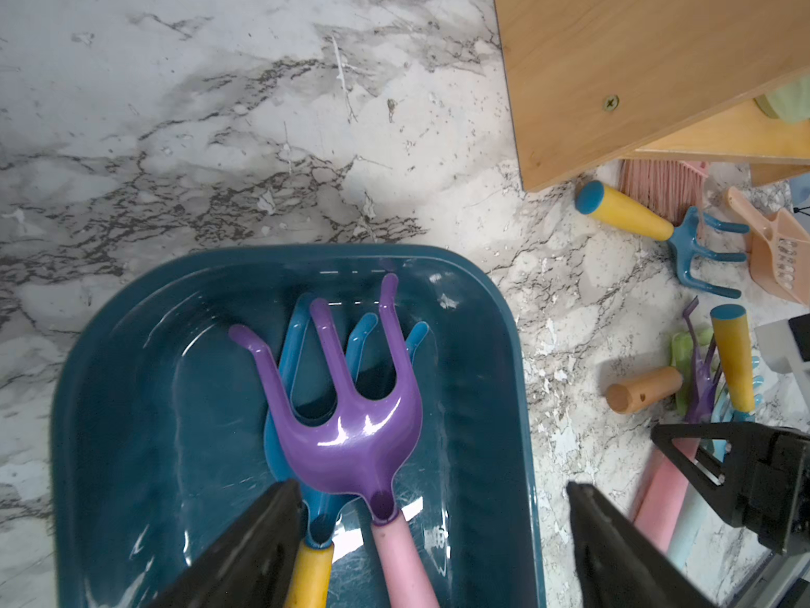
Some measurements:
finger-to-yellow handle seen at column 600, row 201 gap (millimetres) = 245
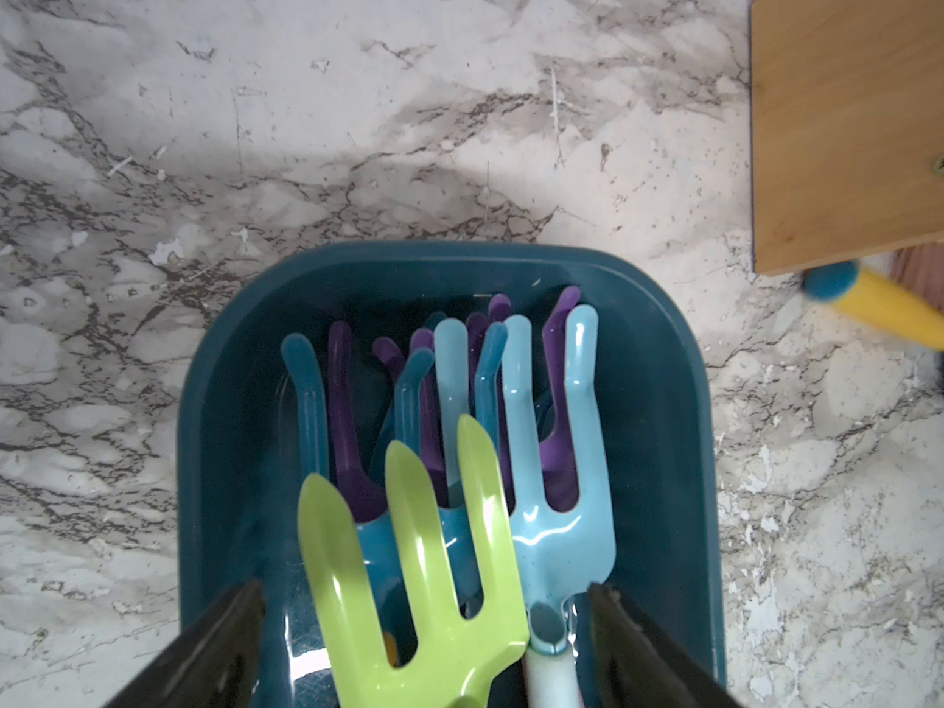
finger-to-green fork gap (millimetres) = 43
